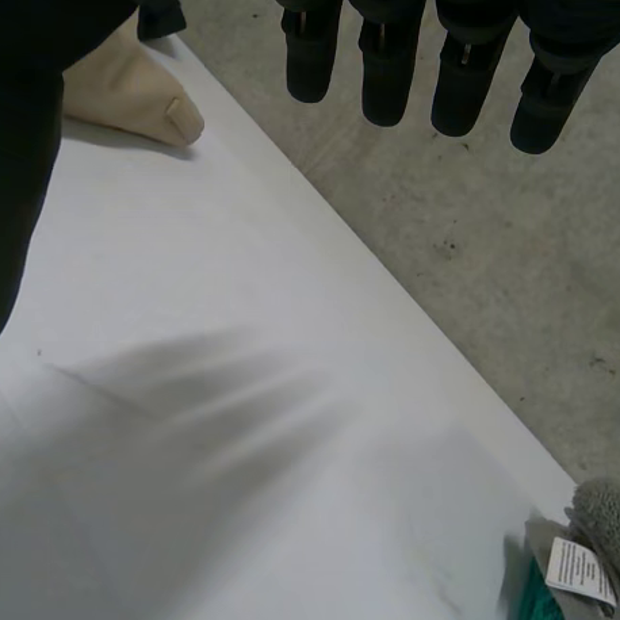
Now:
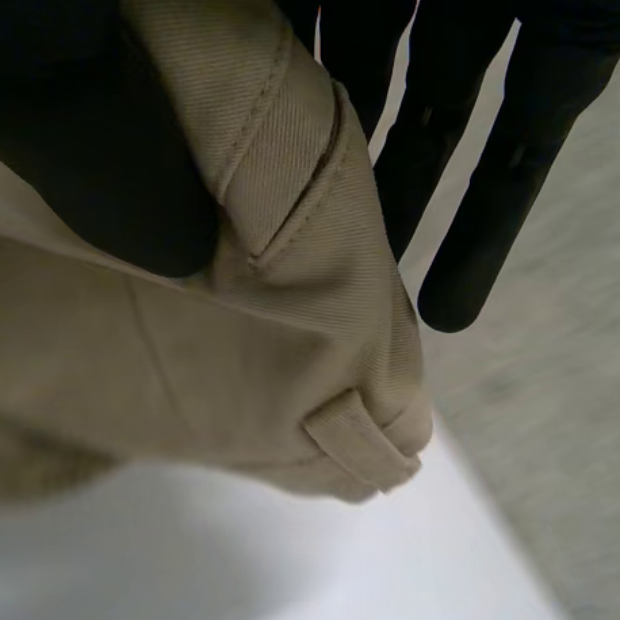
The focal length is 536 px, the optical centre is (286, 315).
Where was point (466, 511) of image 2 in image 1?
[442, 340]
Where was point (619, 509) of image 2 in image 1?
[552, 317]
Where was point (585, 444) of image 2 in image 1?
[525, 274]
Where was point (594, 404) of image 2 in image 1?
[531, 242]
